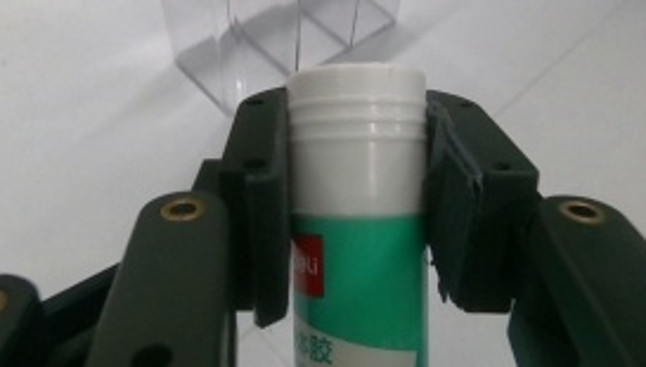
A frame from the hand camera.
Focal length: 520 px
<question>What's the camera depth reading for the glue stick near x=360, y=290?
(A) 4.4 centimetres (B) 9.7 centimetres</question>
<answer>(B)</answer>
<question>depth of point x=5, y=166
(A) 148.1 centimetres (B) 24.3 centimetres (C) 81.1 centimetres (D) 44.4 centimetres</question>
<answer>(B)</answer>
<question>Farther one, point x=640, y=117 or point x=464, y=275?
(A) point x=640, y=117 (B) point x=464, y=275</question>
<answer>(A)</answer>
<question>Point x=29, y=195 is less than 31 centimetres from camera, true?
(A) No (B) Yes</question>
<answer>(B)</answer>
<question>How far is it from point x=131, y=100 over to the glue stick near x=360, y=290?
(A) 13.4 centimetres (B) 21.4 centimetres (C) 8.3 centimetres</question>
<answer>(B)</answer>
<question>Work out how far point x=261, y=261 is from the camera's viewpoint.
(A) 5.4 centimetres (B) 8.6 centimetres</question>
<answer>(B)</answer>
